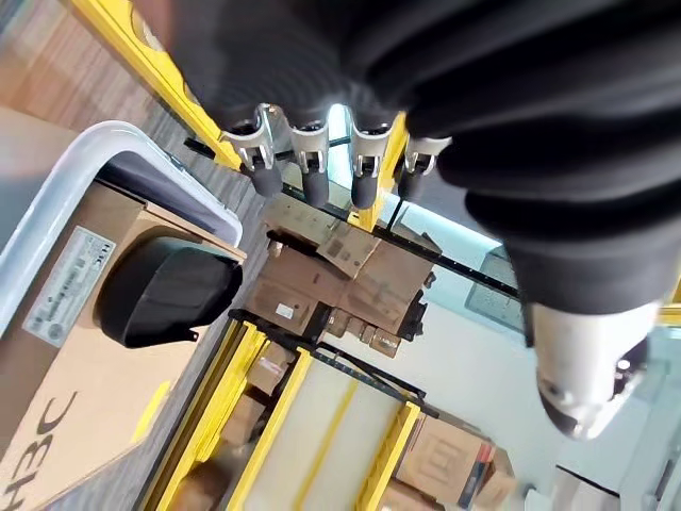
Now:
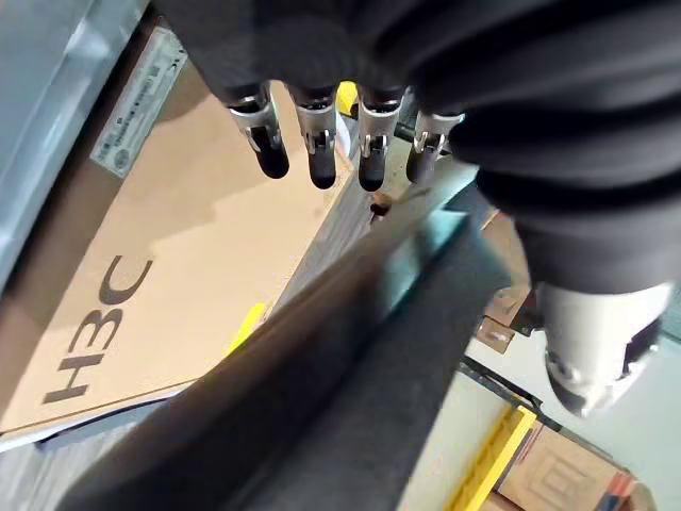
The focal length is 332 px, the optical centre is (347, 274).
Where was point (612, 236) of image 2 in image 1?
on the gripper
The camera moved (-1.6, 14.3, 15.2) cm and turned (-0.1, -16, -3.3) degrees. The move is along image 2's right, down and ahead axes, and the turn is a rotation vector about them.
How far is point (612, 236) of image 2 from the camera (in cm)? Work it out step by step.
Same point in image 1: it moves with the camera, so can't triangulate
Depth ≈ 6.2 cm
